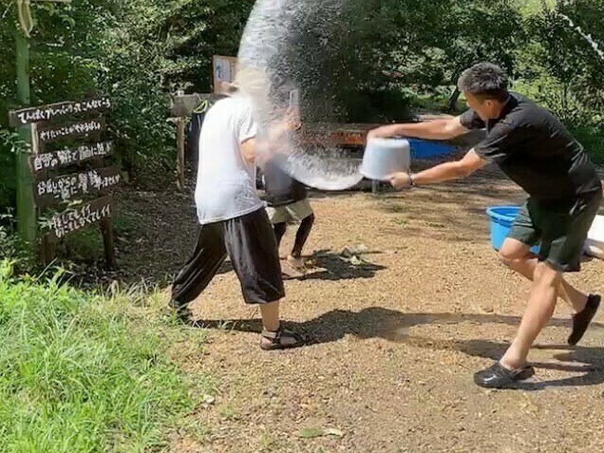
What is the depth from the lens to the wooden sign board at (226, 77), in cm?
771.9
